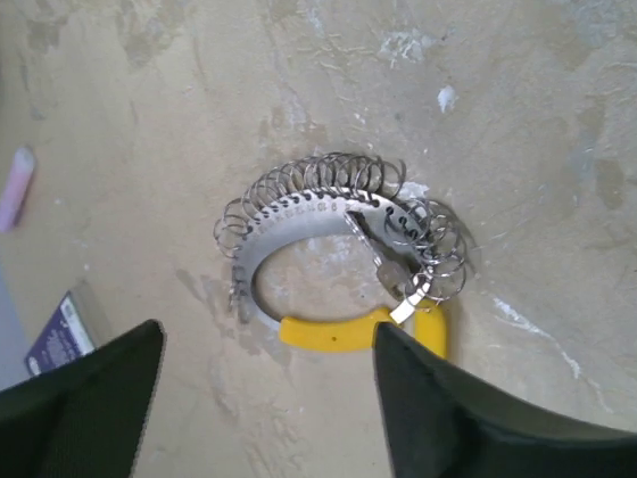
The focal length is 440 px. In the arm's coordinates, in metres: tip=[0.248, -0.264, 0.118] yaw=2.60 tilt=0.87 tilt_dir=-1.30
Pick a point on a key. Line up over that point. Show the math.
Key: at (393, 274)
Spot straight below the gripper: (407, 266)
Gap right in the image ≈ -0.007 m
Gap up in the image ≈ -0.005 m
Image right, in the arm's axes = (cos(yaw), sin(yaw)) = (cos(2.60), sin(2.60)) = (-0.857, 0.516)
Image up, in the arm's axes = (-sin(yaw), cos(yaw)) = (-0.516, -0.857)
Move = gap right × image right + gap up × image up = -0.007 × (-0.857, 0.516) + (-0.005) × (-0.516, -0.857) = (0.009, 0.001) m
Target = tip + move = (0.248, -0.264) + (0.009, 0.001) = (0.257, -0.263) m
Distance to move = √(0.009² + 0.001²) = 0.009 m
Lined up before the move (within 0.02 m)? 0.009 < 0.02, so yes
